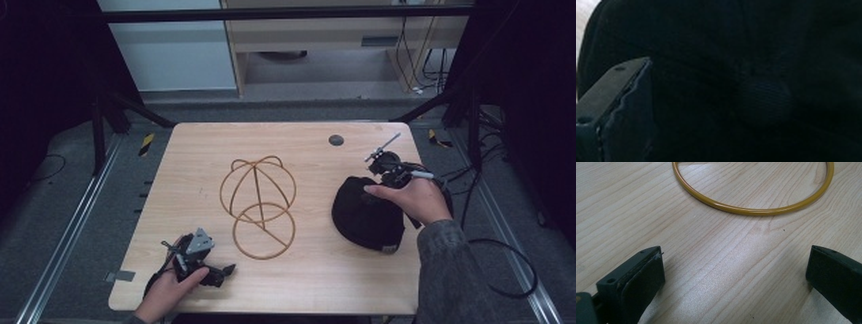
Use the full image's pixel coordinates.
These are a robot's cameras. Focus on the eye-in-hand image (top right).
Prompt: Find the depth of the cap at (x=750, y=57).
Response: roughly 13.8 centimeters

Prompt: Estimate the camera's range to pixel (x=718, y=32).
Response: roughly 12.7 centimeters

Prompt: Distance of pixel (x=692, y=18) from the lens?
Response: roughly 12.9 centimeters

Prompt: how far is it the cap at (x=750, y=57) to pixel (x=829, y=116)
Response: roughly 3.8 centimeters

Prompt: Is pixel (x=829, y=116) at less than 20 centimeters from the camera? (Y/N)
Response: Y

Prompt: What's the depth of pixel (x=768, y=50) in this frame?
Response: roughly 13.8 centimeters

Prompt: Give me the range from the camera to pixel (x=722, y=78).
Response: roughly 13.6 centimeters

Prompt: Let me know the depth of pixel (x=700, y=62).
Response: roughly 12.6 centimeters

